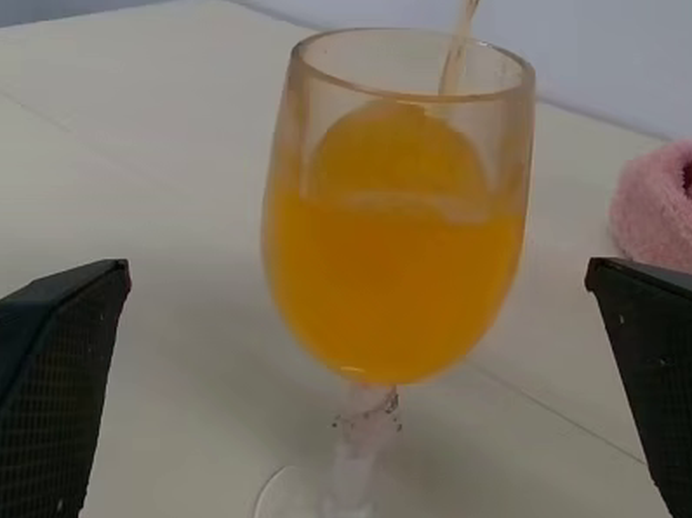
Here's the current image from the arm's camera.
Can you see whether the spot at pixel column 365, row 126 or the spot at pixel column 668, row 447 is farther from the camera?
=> the spot at pixel column 365, row 126
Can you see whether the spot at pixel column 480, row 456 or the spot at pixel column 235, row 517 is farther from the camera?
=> the spot at pixel column 480, row 456
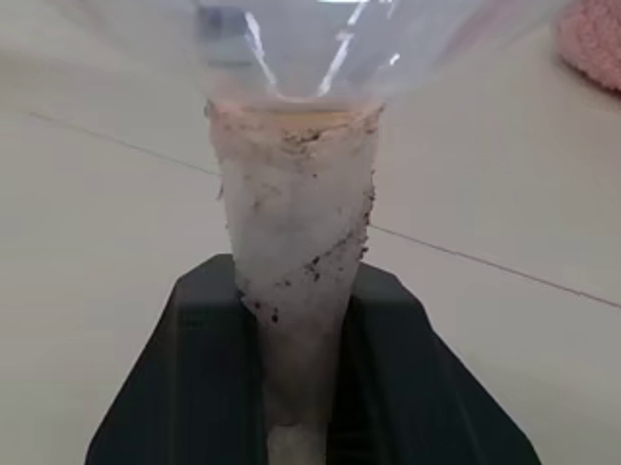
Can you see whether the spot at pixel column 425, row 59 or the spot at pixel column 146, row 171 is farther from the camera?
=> the spot at pixel column 146, row 171
